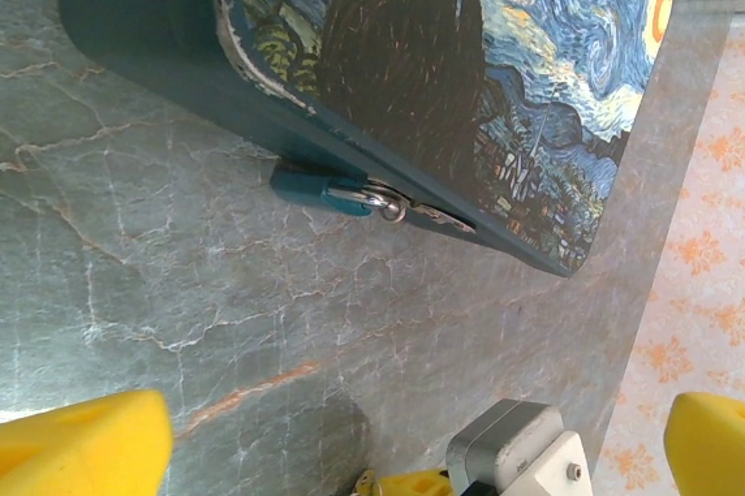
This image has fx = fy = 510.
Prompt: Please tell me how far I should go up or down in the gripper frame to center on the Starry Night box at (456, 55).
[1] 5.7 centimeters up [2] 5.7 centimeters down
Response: [1]

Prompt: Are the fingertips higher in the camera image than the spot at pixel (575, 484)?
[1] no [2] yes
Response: [2]

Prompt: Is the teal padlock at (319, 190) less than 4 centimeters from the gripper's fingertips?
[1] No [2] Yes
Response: [1]

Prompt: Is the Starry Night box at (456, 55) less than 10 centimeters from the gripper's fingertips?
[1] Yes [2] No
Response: [1]

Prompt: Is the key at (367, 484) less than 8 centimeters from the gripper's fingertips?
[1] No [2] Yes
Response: [1]

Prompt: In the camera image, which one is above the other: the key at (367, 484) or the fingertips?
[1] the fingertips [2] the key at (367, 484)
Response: [1]

